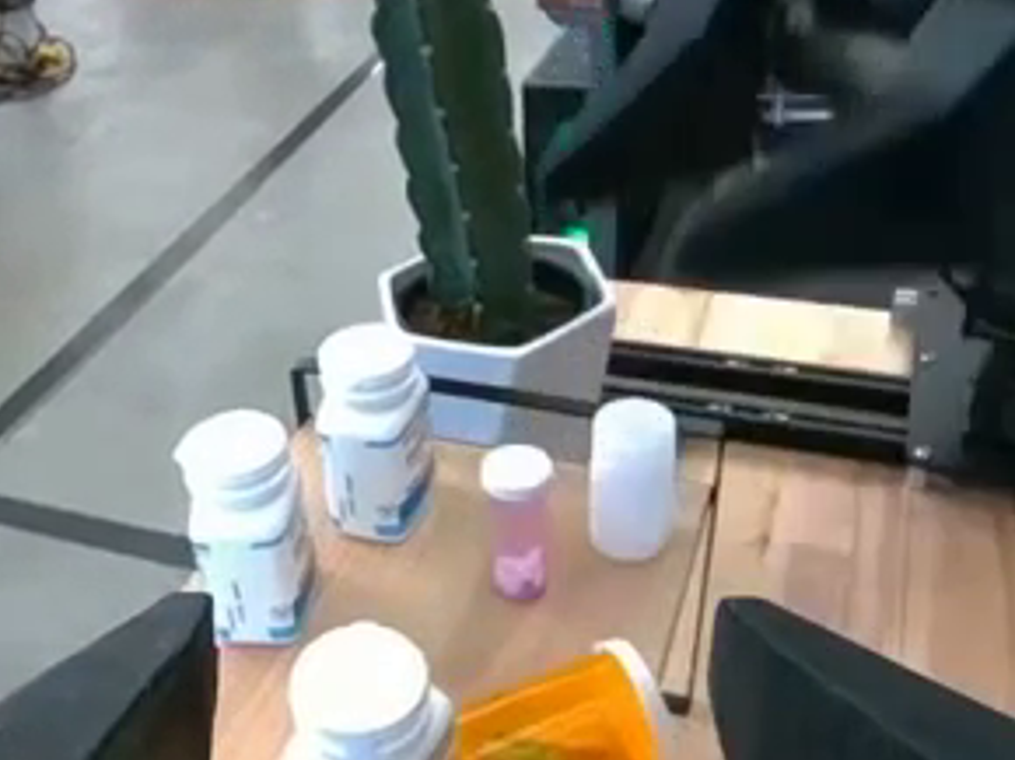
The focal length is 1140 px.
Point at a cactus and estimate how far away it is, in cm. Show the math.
Pixel: (435, 26)
Edges: (396, 128), (509, 104)
Span in the image = sqrt((509 - 396)^2 + (128 - 104)^2) = 116 px
Actual span ≈ 6.1 cm
Depth = focal length * actual span / span in the image = 1140 * 6.1 / 116 = 59.9 cm
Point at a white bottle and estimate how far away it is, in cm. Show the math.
Pixel: (232, 450)
Edges: (225, 415), (270, 642)
Span in the image = sqrt((270 - 225)^2 + (642 - 415)^2) = 231 px
Actual span ≈ 9.0 cm
Depth = focal length * actual span / span in the image = 1140 * 9.0 / 231 = 44.4 cm
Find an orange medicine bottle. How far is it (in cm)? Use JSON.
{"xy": [554, 740], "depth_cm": 36.5}
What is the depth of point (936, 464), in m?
0.699
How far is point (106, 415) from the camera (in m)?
2.353
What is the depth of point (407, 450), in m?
0.472
